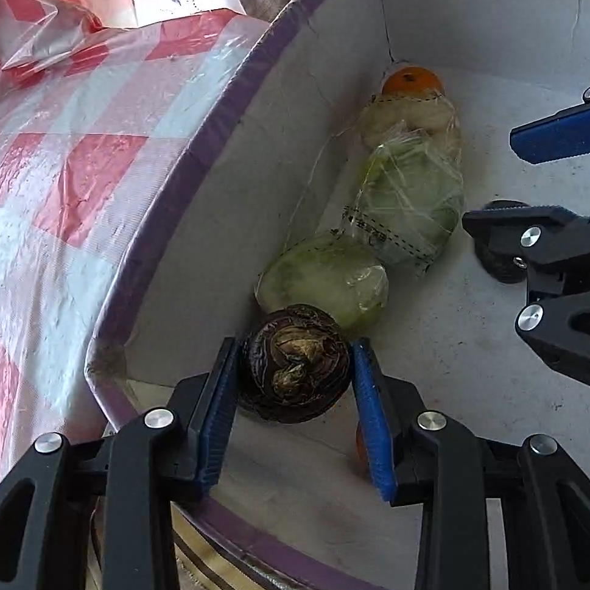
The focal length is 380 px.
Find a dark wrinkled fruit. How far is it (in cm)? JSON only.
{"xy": [296, 363], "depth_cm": 10.9}
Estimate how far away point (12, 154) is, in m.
0.20
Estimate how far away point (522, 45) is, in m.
0.21
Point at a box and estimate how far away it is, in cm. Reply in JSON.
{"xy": [419, 12], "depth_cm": 23.0}
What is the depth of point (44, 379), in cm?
11.2
